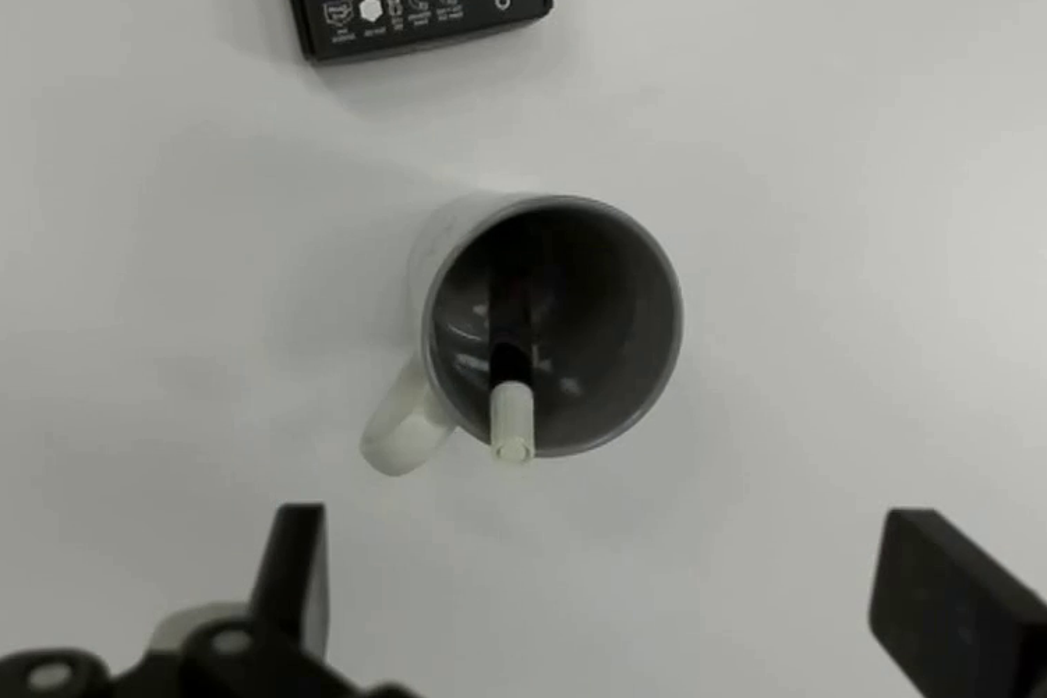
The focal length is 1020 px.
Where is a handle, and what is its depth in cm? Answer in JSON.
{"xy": [406, 432], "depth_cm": 35.1}
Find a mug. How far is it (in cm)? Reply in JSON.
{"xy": [605, 293], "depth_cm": 35.7}
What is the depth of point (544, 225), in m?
0.39
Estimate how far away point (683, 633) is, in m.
0.51
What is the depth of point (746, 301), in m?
0.46
